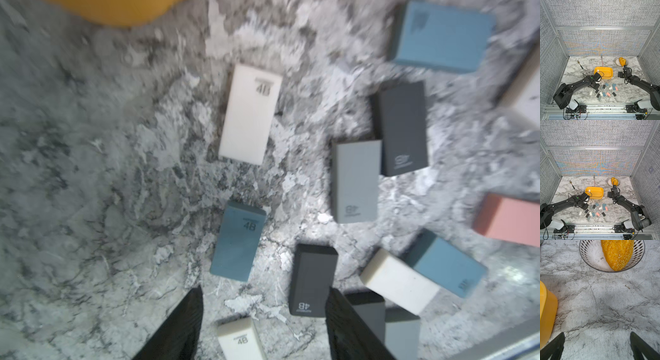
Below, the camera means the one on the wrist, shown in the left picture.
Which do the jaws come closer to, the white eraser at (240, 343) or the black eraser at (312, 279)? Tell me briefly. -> The answer is the black eraser.
